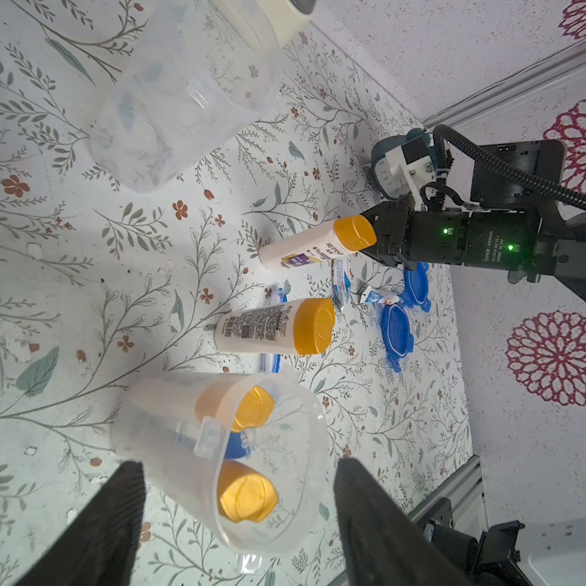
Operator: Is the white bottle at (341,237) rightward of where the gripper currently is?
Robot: yes
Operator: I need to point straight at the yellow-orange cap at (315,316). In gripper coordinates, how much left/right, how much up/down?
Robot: right by 4.7 centimeters / down by 3.1 centimeters
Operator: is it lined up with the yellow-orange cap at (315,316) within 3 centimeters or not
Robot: no
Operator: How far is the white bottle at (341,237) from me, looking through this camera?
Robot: 28.4 centimeters
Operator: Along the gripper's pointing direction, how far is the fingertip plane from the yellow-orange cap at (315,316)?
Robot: 13.5 centimeters
